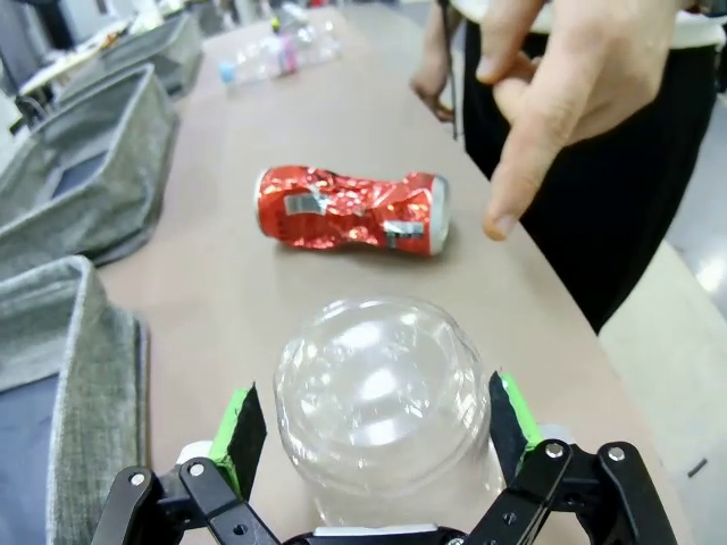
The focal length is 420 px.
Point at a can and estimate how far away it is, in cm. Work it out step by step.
Position in the image: (353, 209)
Opposite edges: (349, 244), (354, 177)
Size in pixels = sqrt((354 - 349)^2 + (244 - 177)^2) = 67 px
Actual size: about 4.4 cm
Distance from the camera = focal length * actual size / size in pixels = 420 * 4.4 / 67 = 27.6 cm
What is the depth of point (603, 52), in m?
0.124
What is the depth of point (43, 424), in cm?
21.5
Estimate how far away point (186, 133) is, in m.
0.464
